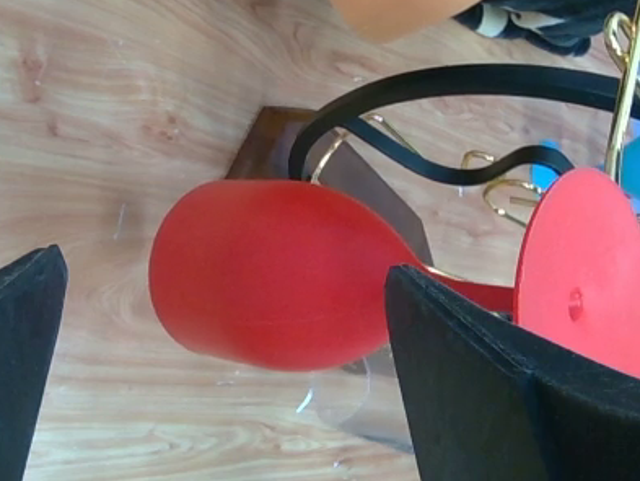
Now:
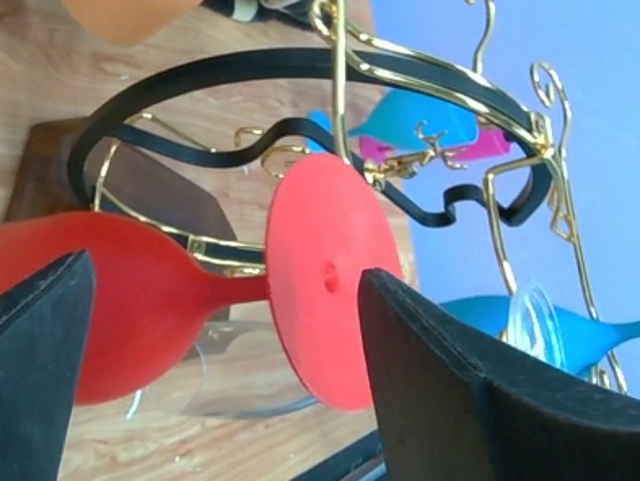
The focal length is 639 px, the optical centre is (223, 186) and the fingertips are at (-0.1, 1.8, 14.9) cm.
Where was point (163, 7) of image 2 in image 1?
[425, 7]
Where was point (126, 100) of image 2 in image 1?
[365, 95]
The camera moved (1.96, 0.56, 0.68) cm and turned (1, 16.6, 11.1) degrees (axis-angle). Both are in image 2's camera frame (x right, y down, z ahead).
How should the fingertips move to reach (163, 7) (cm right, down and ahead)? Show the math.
Match in image 1: (425, 7)
Lens distortion: small
Without the rotation = (425, 7) rotated by (-1, -16.6, -11.1) degrees = (199, 9)
Shift in x = 199 - 163 = 36 px
Pixels from centre = 199 - 223 = -24 px
Depth = (focal length * move right - pixels from centre * move ahead) / shift = (639 * 1.96 - (-24) * 0.68) / 36 = (1252.44 - (-16.32)) / 36 = 1268.76 / 36 = 35.2 cm
Right of the camera = (x - centre x) * depth / focal length = (163 - 223) * 35.2 / 639 = -3.3 cm
Down from the camera = (y - centre y) * depth / focal length = (7 - 186) * 35.2 / 639 = -9.9 cm
Offset = (right, down, depth) - fingertips = (-3.3, -9.9, 35.2) - (-0.1, 1.8, 14.9) = (-3.2, -11.7, 20.3) cm
Would closing now pinch that exact spot? no
